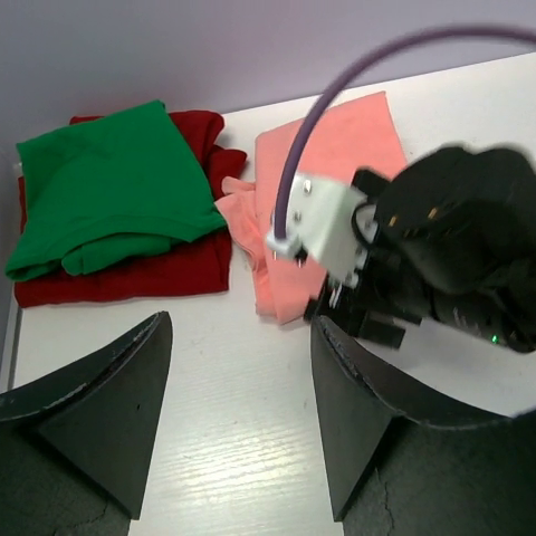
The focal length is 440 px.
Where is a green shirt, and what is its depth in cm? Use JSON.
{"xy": [117, 189], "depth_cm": 48.6}
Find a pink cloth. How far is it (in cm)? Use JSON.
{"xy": [353, 136], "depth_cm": 48.9}
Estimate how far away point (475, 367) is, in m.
0.405
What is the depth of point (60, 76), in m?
0.549
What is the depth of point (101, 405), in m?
0.085
